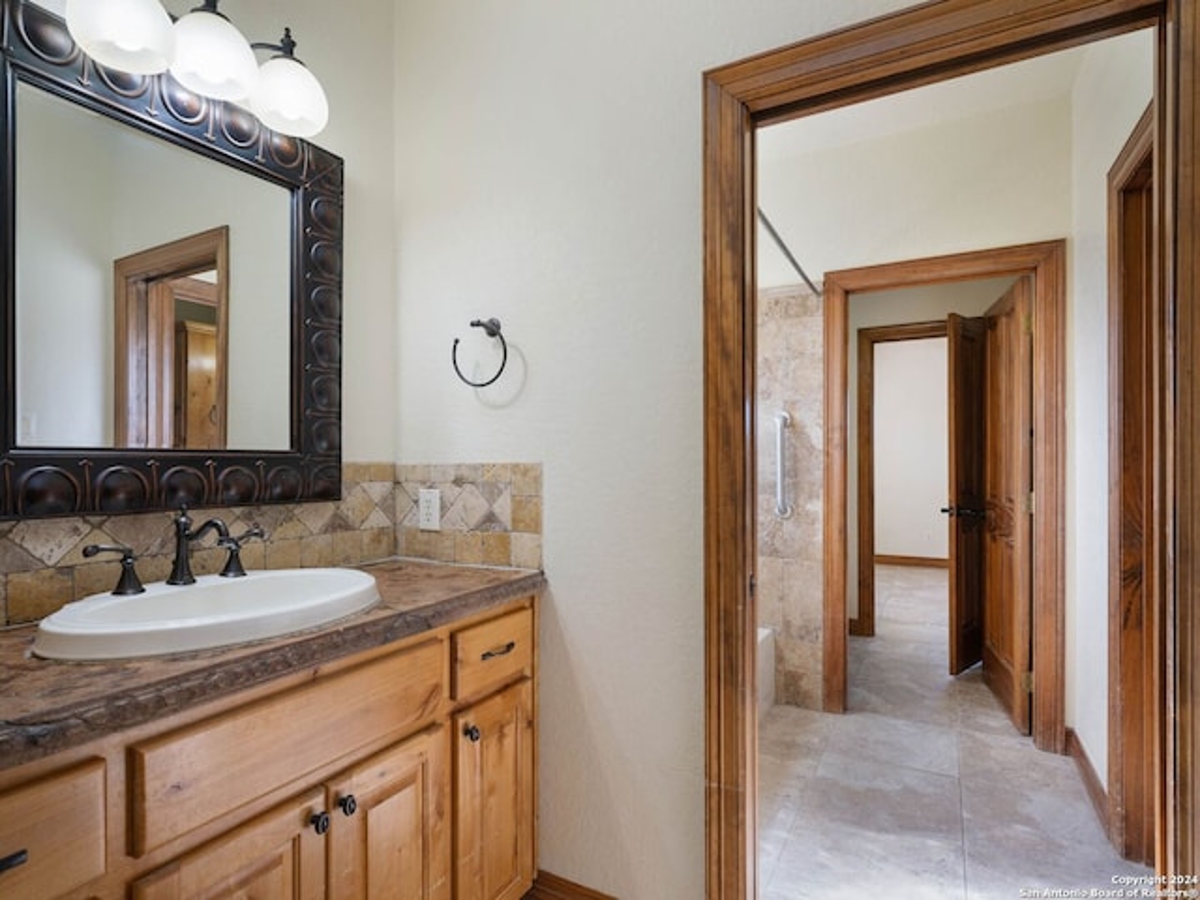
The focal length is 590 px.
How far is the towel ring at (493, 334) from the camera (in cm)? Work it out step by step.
Edge pixels: (480, 318), (480, 389)
Actual size ≈ 19.6 cm
Apparent size = 389 − 318 = 71 px
Depth = focal length × actual size ÷ apparent size = 590 × 19.6 ÷ 71 = 162.9 cm
